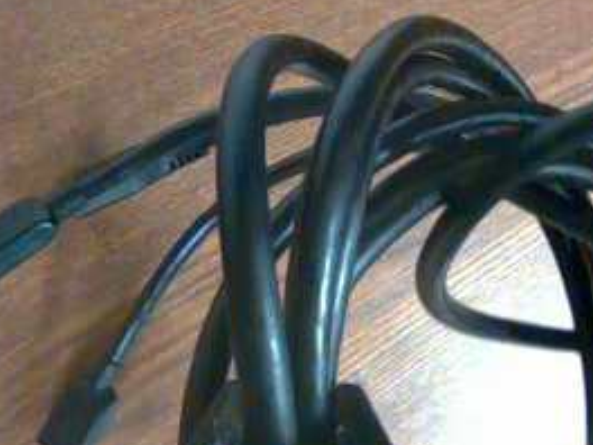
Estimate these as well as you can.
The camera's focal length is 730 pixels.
Give me the depth of the smaller plug at x=68, y=432. Answer in centimeters. I'd estimate 21.1 centimetres.
Please give distance of the smaller plug at x=68, y=432 from the spot at pixel x=77, y=342. Answer in centimeters. Best guess: 2.6 centimetres.
How far does the spot at pixel x=99, y=5 sit from the spot at pixel x=522, y=239 (centimeters)? Just about 18.1 centimetres.
distance camera the spot at pixel x=344, y=174
Answer in centimeters. 9.3 centimetres.
From where this photo was taken, how far away is the spot at pixel x=99, y=5 (centimeters)? That's 24.8 centimetres.
What's farther from the viewpoint: the spot at pixel x=77, y=342 or the spot at pixel x=315, y=180? Looks like the spot at pixel x=77, y=342.
which of the spot at pixel x=192, y=340 and the spot at pixel x=522, y=239 does the camera see from farther away The spot at pixel x=522, y=239 is the more distant one.
What distance separates the spot at pixel x=75, y=140 from the camera (centimeters)? Roughly 23.4 centimetres.
